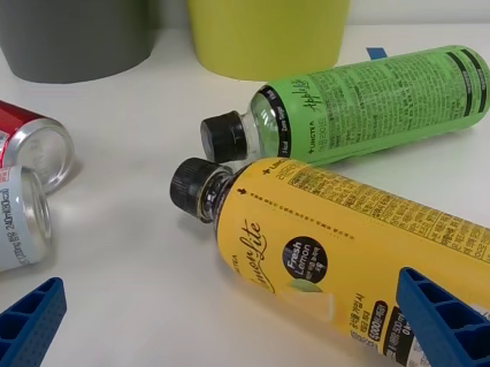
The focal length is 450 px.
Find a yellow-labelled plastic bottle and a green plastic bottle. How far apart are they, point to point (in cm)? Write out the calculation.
Yellow-labelled plastic bottle: pixel (347, 262), depth: about 17.3 cm
Green plastic bottle: pixel (379, 102), depth: about 28.9 cm
Gap in the image plane: about 9.0 cm
Depth gap = 28.9 - 17.3 = 11.6 cm
Distance = sqrt(gap in the image plane^2 + depth gap^2) = sqrt(9.0^2 + 11.6^2) = 14.7 cm
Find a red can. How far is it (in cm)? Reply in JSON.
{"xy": [5, 130], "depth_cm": 28.0}
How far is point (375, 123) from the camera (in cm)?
29.0
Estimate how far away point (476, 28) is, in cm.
55.9
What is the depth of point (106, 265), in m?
0.247
